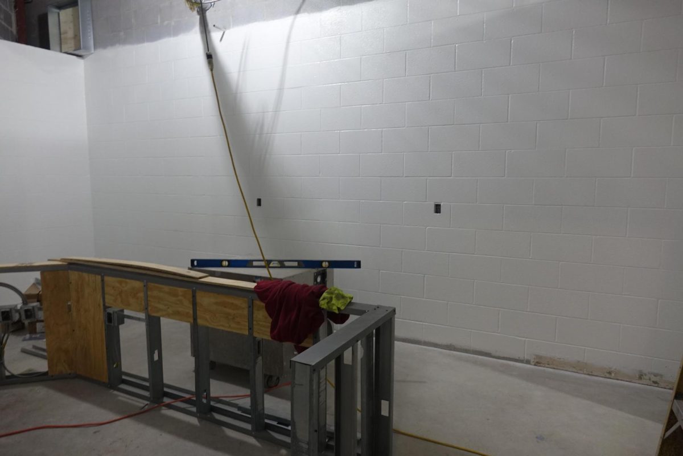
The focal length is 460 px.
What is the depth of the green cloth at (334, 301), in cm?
213.3
